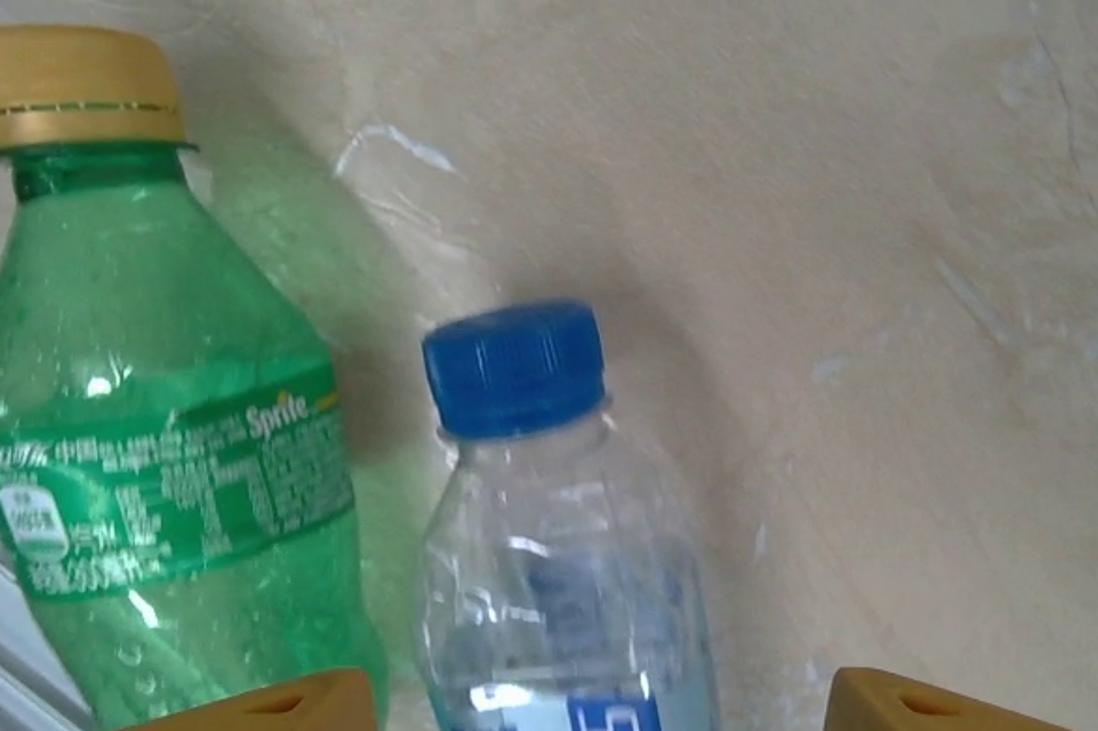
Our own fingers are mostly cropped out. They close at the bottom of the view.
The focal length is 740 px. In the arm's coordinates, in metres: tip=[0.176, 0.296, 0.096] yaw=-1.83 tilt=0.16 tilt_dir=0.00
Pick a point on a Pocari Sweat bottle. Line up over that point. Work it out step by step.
Pocari Sweat bottle: at (564, 632)
Going straight down, the gripper lands at: (611, 559)
Error right in the image ~ -0.007 m
Error up in the image ~ -0.011 m
Image right, in the arm's axes = (cos(yaw), sin(yaw)) = (cos(-1.83), sin(-1.83)) = (-0.256, -0.967)
Image up, in the arm's axes = (-sin(yaw), cos(yaw)) = (0.967, -0.256)
Move = error right * image right + error up * image up = -0.007 * (-0.256, -0.967) + (-0.011) * (0.967, -0.256) = (-0.009, 0.010) m
New position = tip + move = (0.176, 0.296) + (-0.009, 0.010) = (0.167, 0.306) m
Length of the move = sqrt((-0.009)**2 + 0.010**2) = 0.013 m
Already lined up (within 0.02 m)? 0.013 < 0.02, so yes
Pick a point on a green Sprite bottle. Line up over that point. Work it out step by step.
Green Sprite bottle: at (180, 529)
Going straight down, the gripper lands at: (611, 559)
Error right in the image ~ -0.072 m
Error up in the image ~ 0.009 m
Image right, in the arm's axes = (cos(yaw), sin(yaw)) = (cos(-1.83), sin(-1.83)) = (-0.256, -0.967)
Image up, in the arm's axes = (-sin(yaw), cos(yaw)) = (0.967, -0.256)
Move = error right * image right + error up * image up = -0.072 * (-0.256, -0.967) + 0.009 * (0.967, -0.256) = (0.027, 0.067) m
New position = tip + move = (0.176, 0.296) + (0.027, 0.067) = (0.203, 0.363) m
Length of the move = sqrt(0.027**2 + 0.067**2) = 0.072 m
Already lined up (within 0.02 m)? 0.072 >= 0.02, so no
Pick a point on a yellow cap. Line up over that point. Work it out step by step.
Yellow cap: at (77, 85)
Going straight down, the gripper lands at: (611, 559)
Error right in the image ~ -0.084 m
Error up in the image ~ 0.079 m
Image right, in the arm's axes = (cos(yaw), sin(yaw)) = (cos(-1.83), sin(-1.83)) = (-0.256, -0.967)
Image up, in the arm's axes = (-sin(yaw), cos(yaw)) = (0.967, -0.256)
Move = error right * image right + error up * image up = -0.084 * (-0.256, -0.967) + 0.079 * (0.967, -0.256) = (0.098, 0.061) m
New position = tip + move = (0.176, 0.296) + (0.098, 0.061) = (0.274, 0.357) m
Length of the move = sqrt(0.098**2 + 0.061**2) = 0.115 m
Already lined up (within 0.02 m)? 0.115 >= 0.02, so no
